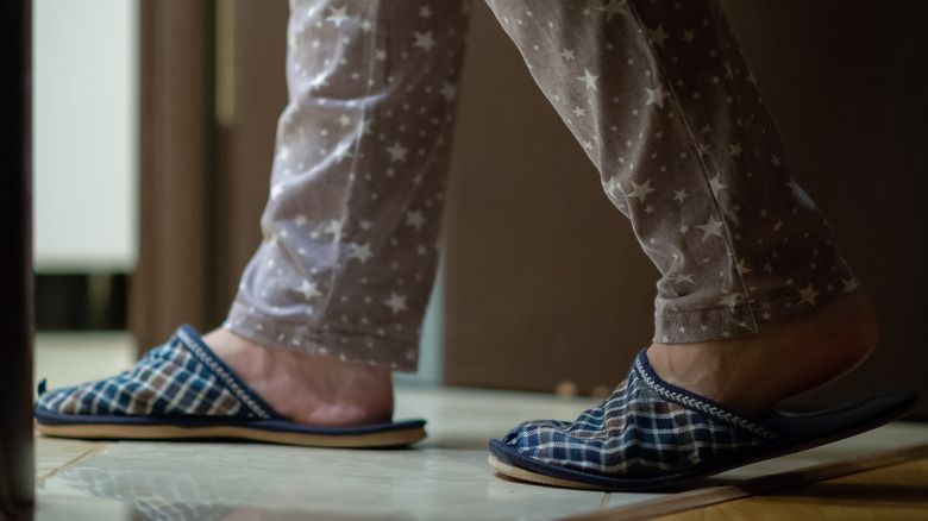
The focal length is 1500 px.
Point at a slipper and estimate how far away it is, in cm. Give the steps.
Location: (671, 437)
Opposite edges: (489, 458), (914, 405)
Size in the image = sqrt((914 - 489)^2 + (458 - 405)^2) = 428 px
Actual size ≈ 26.9 cm
Distance from the camera = focal length * actual size / size in the image = 1500 * 26.9 / 428 = 94.3 cm
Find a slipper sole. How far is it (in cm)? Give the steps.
Location: (703, 471)
Opposite edges: (500, 471), (914, 407)
Size in the image = sqrt((914 - 500)^2 + (471 - 407)^2) = 419 px
Actual size ≈ 26.6 cm
Distance from the camera = focal length * actual size / size in the image = 1500 * 26.6 / 419 = 95.2 cm
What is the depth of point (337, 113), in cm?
111.7
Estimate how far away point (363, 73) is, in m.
1.113
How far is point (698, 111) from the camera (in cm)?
89.1
